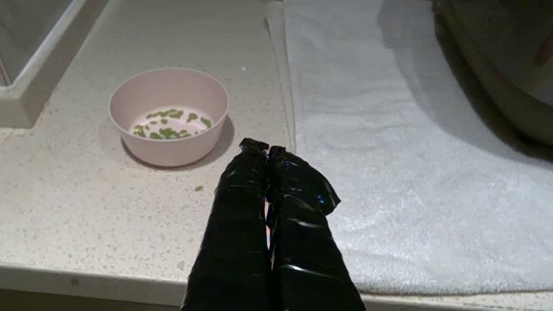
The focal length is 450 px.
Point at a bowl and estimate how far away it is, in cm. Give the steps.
Pixel: (168, 105)
Opposite edges: (111, 117), (225, 117)
Apparent size = 225 - 111 = 114 px
Physical size: about 11.6 cm
Distance from the camera = focal length * physical size / apparent size = 450 * 11.6 / 114 = 45.8 cm
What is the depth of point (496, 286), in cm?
34.6
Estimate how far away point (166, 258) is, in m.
0.377
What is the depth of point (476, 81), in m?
0.520
